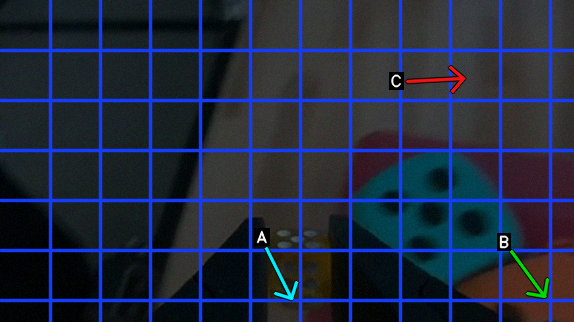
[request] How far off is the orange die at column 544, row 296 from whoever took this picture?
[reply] Roughly 10.0 in.
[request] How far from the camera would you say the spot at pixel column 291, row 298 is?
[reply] Its depth is about 3.9 in.
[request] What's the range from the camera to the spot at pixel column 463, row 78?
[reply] 16.7 in.
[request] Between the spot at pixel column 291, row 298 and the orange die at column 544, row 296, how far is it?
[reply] Roughly 8.2 in in a straight line.
